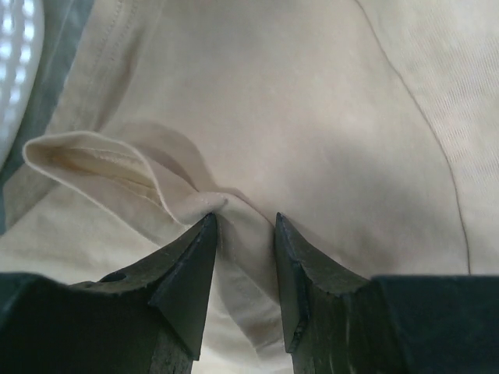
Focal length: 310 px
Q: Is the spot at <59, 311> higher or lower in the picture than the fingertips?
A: lower
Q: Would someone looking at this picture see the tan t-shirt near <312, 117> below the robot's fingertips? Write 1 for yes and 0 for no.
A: 0
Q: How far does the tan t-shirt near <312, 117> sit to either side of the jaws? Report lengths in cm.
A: right 3.8
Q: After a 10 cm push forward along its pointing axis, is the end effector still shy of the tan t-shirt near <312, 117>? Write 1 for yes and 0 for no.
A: 0
